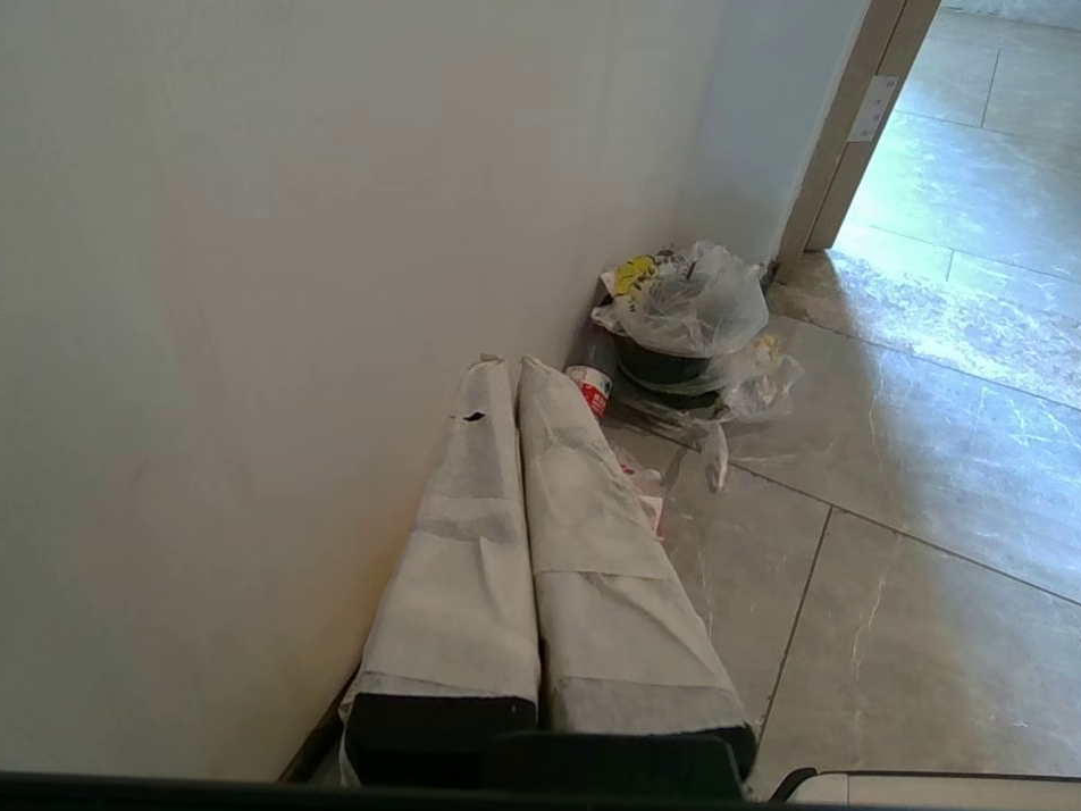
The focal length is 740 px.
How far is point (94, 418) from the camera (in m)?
0.33
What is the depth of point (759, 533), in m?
0.90
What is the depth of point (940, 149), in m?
1.65
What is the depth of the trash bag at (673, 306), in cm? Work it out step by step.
True size ≈ 20.3 cm
Opposite edges: (602, 324), (760, 286)
Apparent size = √((760 - 602)² + (324 - 286)²) = 163 px
Depth = focal length × true size / apparent size = 740 × 20.3 / 163 = 92.2 cm
